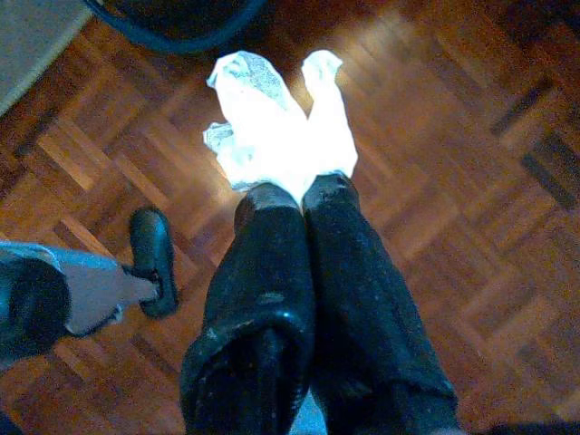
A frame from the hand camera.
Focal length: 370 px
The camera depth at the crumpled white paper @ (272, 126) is 3.7 inches.
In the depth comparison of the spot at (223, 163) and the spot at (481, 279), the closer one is the spot at (223, 163).
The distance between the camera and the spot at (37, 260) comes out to 11.6 inches.
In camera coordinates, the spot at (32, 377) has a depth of 27.1 inches.
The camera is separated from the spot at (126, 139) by 25.0 inches.
